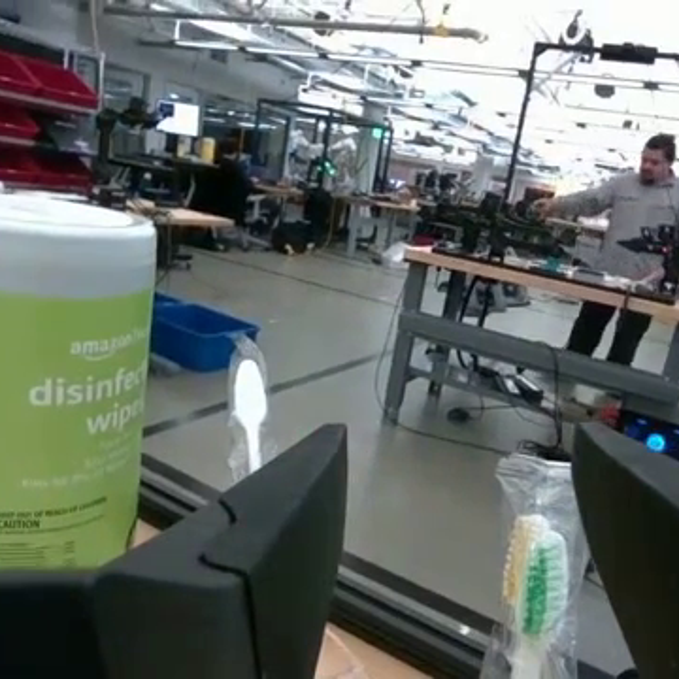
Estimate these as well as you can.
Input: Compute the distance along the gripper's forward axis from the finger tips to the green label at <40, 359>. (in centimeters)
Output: 14.6 centimeters
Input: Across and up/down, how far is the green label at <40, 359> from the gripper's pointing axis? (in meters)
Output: left: 0.167 meters, down: 0.043 meters
